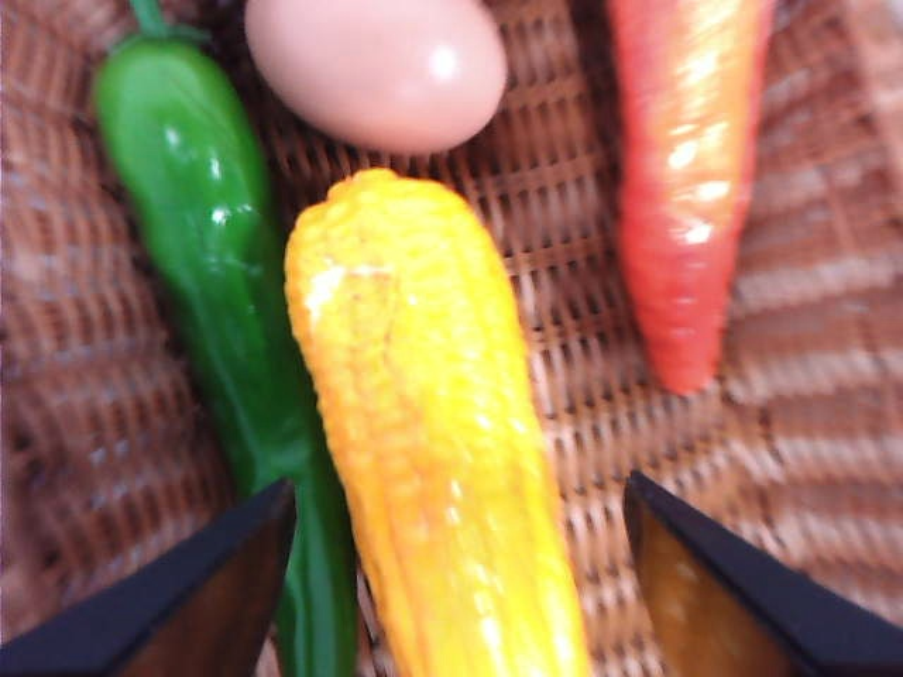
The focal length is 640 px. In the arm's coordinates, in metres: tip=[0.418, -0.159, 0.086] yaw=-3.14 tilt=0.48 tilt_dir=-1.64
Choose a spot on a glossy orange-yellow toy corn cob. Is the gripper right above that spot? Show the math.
Glossy orange-yellow toy corn cob: pixel (423, 437)
Spot straight below the gripper: (466, 492)
Gap right in the image ≈ -0.008 m
Gap up in the image ≈ 0.011 m
Image right, in the arm's axes = (cos(yaw), sin(yaw)) = (cos(-3.14), sin(-3.14)) = (-1.000, -0.002)
Image up, in the arm's axes = (-sin(yaw), cos(yaw)) = (0.002, -1.000)
Move = gap right · image right + gap up · image up = -0.008 · (-1.000, -0.002) + 0.011 · (0.002, -1.000) = (0.008, -0.011) m
Goal = tip + move = (0.418, -0.159) + (0.008, -0.011) = (0.426, -0.170) m
Length of the move = √(0.008² + (-0.011)²) = 0.014 m
Lined up (within 0.02 m)? 0.014 < 0.02, so yes
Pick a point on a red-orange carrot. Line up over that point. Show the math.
Red-orange carrot: pixel (685, 184)
Spot straight below the gripper: (466, 492)
Gap right in the image ≈ 0.051 m
Gap up in the image ≈ 0.068 m
Image right, in the arm's axes = (cos(yaw), sin(yaw)) = (cos(-3.14), sin(-3.14)) = (-1.000, -0.002)
Image up, in the arm's axes = (-sin(yaw), cos(yaw)) = (0.002, -1.000)
Move = gap right · image right + gap up · image up = 0.051 · (-1.000, -0.002) + 0.068 · (0.002, -1.000) = (-0.051, -0.068) m
Goal = tip + move = (0.418, -0.159) + (-0.051, -0.068) = (0.367, -0.227) m
Length of the move = √((-0.051)² + (-0.068)²) = 0.085 m
Already lined up (within 0.02 m)? 0.085 ≥ 0.02, so no
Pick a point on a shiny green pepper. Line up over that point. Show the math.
Shiny green pepper: pixel (212, 282)
Spot straight below the gripper: (466, 492)
Gap right in the image ≈ -0.055 m
Gap up in the image ≈ 0.044 m
Image right, in the arm's axes = (cos(yaw), sin(yaw)) = (cos(-3.14), sin(-3.14)) = (-1.000, -0.002)
Image up, in the arm's axes = (-sin(yaw), cos(yaw)) = (0.002, -1.000)
Move = gap right · image right + gap up · image up = -0.055 · (-1.000, -0.002) + 0.044 · (0.002, -1.000) = (0.055, -0.044) m
Goal = tip + move = (0.418, -0.159) + (0.055, -0.044) = (0.473, -0.203) m
Length of the move = √(0.055² + (-0.044)²) = 0.070 m
Already lined up (within 0.02 m)? 0.070 ≥ 0.02, so no
